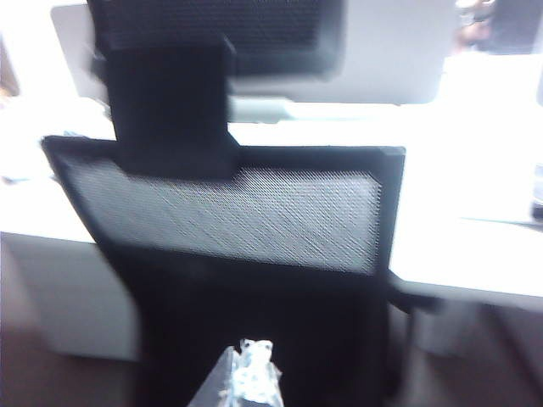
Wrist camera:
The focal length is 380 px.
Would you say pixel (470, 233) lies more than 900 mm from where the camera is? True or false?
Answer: false
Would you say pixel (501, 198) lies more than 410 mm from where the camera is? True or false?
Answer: true
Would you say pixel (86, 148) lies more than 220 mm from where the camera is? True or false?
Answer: true
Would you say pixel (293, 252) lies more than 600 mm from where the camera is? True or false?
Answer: false
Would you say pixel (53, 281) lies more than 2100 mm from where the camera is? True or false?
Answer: false
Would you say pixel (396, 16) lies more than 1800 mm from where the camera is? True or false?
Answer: false
